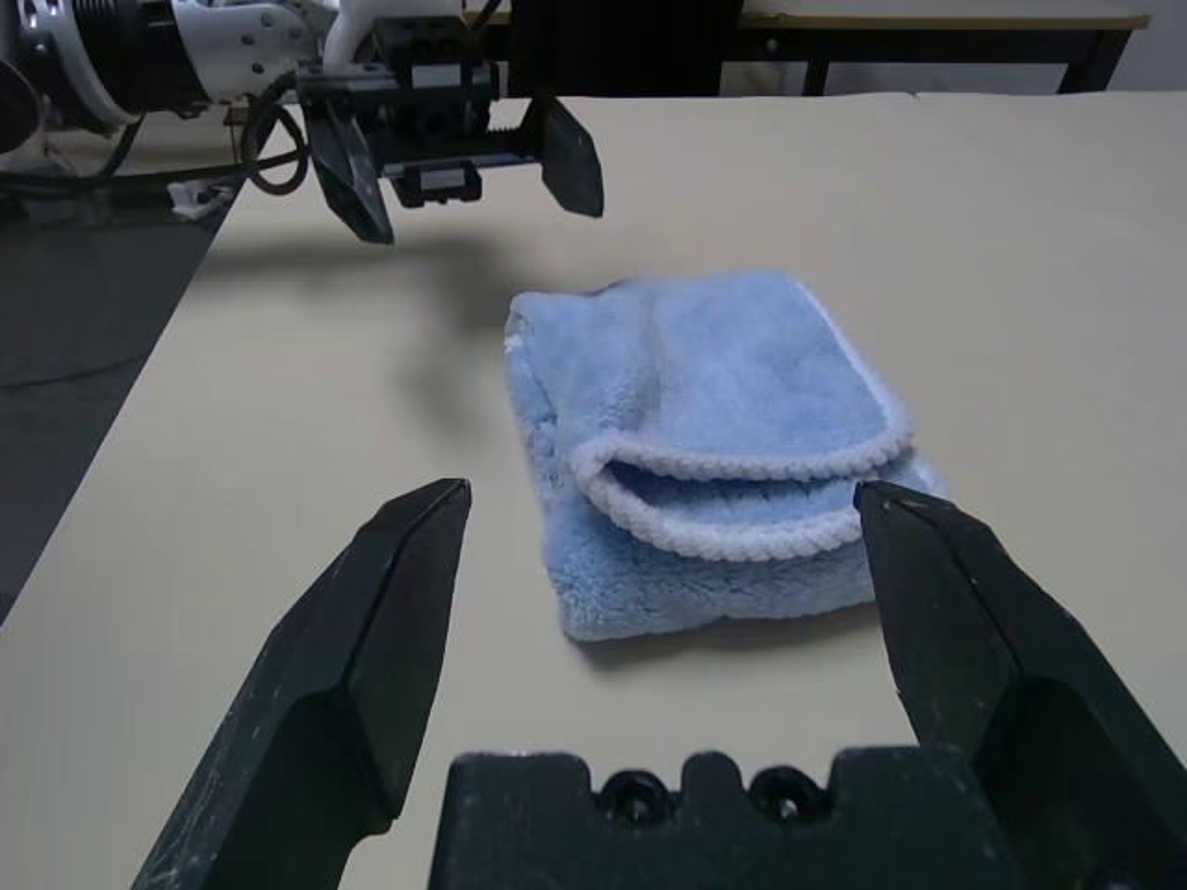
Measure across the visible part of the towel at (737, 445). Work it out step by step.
Physical size ≈ 11.7 cm
Edge pixels: (531, 471), (911, 424)
Size in pixels = sqrt((911 - 531)^2 + (471 - 424)^2) = 383 px
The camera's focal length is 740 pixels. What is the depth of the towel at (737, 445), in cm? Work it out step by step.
Depth = focal length * physical size / size in pixels = 740 * 11.7 / 383 = 22.6 cm
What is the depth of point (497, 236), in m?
0.42
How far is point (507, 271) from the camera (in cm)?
38.8
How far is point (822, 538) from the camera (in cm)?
19.0
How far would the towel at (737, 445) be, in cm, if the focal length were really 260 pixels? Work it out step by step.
Depth = focal length * physical size / size in pixels = 260 * 11.7 / 383 = 7.9 cm
